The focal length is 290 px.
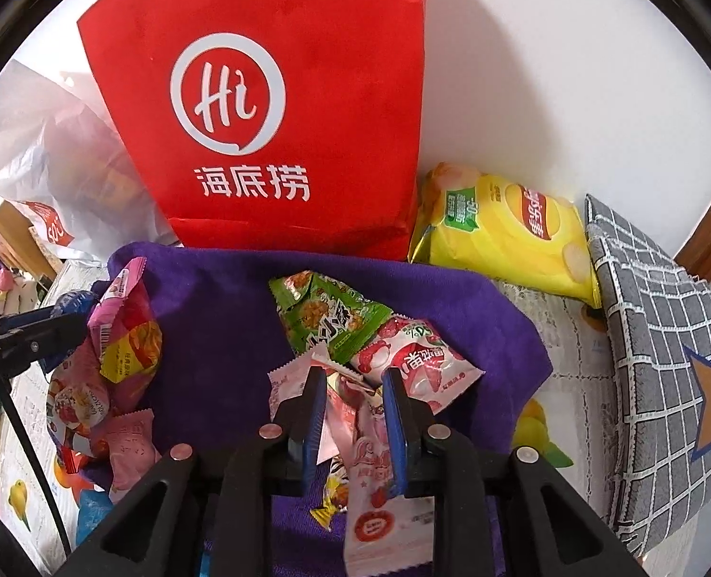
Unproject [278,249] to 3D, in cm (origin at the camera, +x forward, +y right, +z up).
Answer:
(23.0, -6.2, 3.2)

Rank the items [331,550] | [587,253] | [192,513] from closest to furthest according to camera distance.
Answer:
[192,513]
[331,550]
[587,253]

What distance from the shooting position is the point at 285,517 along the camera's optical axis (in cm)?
13.4

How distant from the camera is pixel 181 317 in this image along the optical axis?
8.68 inches

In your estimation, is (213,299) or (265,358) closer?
(265,358)

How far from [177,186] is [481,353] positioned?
0.26 meters

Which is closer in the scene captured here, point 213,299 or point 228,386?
point 228,386

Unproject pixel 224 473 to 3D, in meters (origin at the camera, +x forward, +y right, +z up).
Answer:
(0.063, -0.036, -0.051)

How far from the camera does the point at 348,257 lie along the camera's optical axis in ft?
0.68

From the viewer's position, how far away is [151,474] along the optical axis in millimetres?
50

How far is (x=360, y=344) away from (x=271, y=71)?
171 mm

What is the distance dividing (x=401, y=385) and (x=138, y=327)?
0.18 meters

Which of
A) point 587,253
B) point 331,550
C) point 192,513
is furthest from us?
point 587,253

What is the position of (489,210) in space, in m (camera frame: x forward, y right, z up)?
(0.214, 0.108, 0.064)

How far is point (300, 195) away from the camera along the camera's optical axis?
7.20 inches

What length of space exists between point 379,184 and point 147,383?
0.697 feet

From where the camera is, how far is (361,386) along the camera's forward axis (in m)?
0.15

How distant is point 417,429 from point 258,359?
0.488 feet

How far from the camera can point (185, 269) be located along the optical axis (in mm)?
232

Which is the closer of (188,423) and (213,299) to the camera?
(188,423)

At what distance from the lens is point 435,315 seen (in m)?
0.20

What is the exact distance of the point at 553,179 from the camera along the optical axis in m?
0.24

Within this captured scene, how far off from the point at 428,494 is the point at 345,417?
7.1 cm
